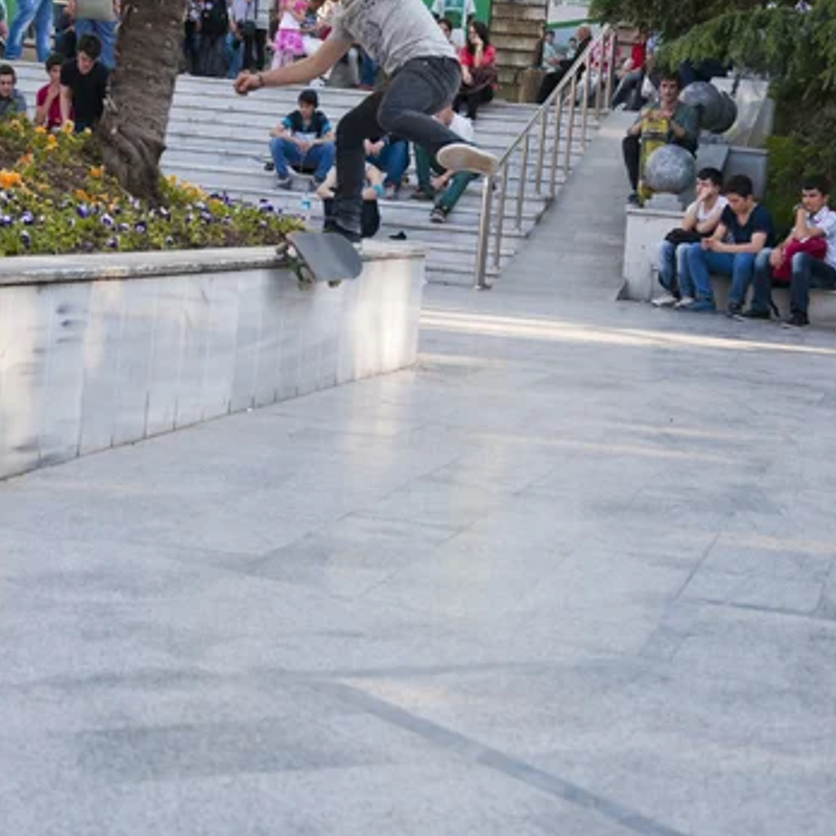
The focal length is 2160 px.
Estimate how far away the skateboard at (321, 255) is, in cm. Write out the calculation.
Endpoints: (280, 251), (362, 261)
Physical size ≈ 39.4 cm
Size in the image = sqrt((362 - 280)^2 + (261 - 251)^2) = 83 px
Depth = focal length * physical size / size in the image = 2160 * 39.4 / 83 = 1025.3 cm
